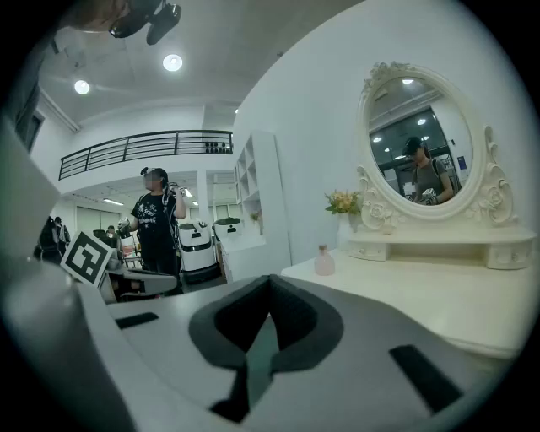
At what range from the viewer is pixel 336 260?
51.8cm

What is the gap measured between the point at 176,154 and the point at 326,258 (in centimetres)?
353.3

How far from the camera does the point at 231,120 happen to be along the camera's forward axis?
11.381ft

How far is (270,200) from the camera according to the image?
3.810 feet

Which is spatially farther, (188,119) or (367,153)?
(188,119)

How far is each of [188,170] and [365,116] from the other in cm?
323.0

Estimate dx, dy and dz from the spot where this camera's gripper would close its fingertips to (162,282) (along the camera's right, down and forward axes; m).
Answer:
(-0.174, 0.062, 0.055)

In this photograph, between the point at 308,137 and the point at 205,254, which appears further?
the point at 205,254

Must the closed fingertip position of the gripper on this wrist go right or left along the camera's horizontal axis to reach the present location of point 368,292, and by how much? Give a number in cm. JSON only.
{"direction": "right", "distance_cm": 27.0}

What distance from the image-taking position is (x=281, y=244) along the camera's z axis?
3.854 ft

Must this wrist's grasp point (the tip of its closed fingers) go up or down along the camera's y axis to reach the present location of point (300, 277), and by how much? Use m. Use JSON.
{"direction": "down", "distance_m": 0.174}

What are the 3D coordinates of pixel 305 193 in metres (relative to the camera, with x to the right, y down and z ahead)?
(0.269, -0.160, 0.955)

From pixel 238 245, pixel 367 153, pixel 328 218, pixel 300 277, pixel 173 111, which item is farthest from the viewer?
pixel 173 111

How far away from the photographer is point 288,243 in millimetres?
1202

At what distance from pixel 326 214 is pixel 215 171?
2.908m

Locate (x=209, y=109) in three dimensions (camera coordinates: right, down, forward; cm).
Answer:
(-190.9, -332.6, 312.7)

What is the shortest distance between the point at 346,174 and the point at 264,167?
0.748m

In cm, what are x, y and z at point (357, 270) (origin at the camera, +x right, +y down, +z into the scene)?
(31.3, 20.2, 38.4)

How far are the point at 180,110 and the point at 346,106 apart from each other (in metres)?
4.550

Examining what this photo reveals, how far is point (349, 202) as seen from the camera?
1.795ft

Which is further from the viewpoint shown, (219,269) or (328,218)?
(219,269)

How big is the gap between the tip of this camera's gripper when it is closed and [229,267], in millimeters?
995

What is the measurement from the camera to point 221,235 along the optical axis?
2166mm

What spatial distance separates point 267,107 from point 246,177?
93.2cm

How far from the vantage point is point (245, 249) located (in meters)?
1.033

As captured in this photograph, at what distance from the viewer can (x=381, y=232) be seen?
444 mm

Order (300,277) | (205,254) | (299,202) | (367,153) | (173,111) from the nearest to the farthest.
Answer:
(300,277), (367,153), (299,202), (205,254), (173,111)
